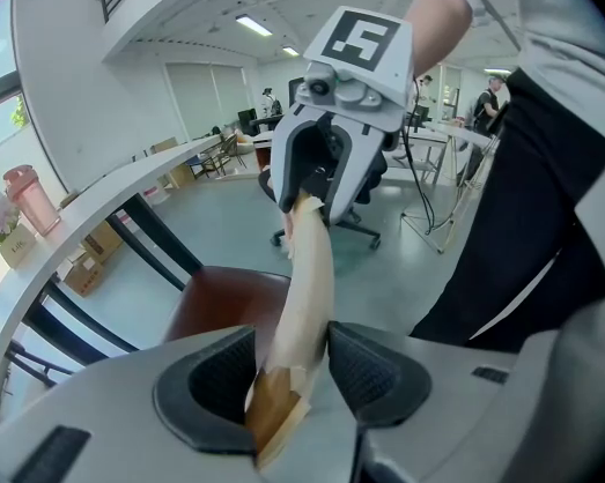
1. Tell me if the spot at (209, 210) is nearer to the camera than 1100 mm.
No
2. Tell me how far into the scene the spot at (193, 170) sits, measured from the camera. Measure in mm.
Roughly 3185 mm
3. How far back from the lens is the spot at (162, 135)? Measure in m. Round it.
Roughly 2.32 m
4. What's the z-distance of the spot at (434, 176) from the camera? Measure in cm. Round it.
Roughly 163 cm
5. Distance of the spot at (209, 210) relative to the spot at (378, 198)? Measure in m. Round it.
Roughly 1.68 m
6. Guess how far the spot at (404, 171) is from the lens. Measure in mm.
Roughly 1850 mm
